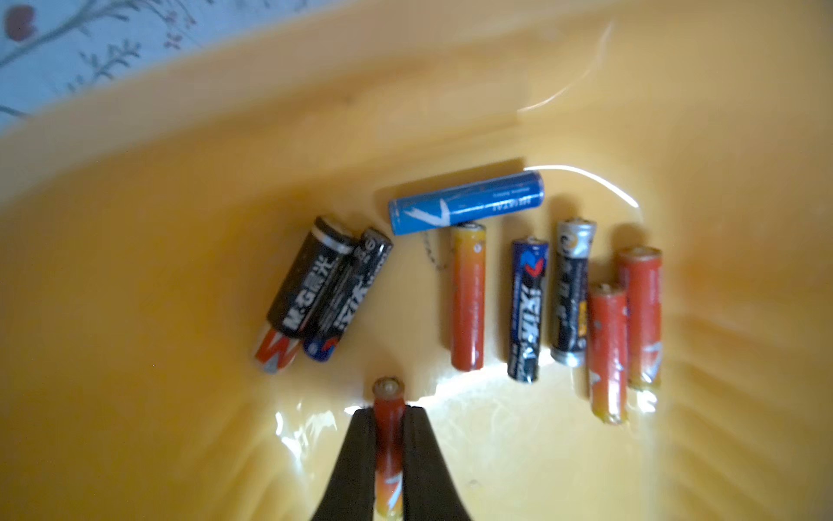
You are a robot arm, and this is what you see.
Based on the photo, the length of the blue battery at (507, 194) is estimated at 4.1 centimetres.
Straight-line distance, the black battery at (577, 230) to the blue battery at (507, 194): 2.3 centimetres.
Along the camera's viewing axis, the black battery at (577, 230) is 8.0 centimetres out.
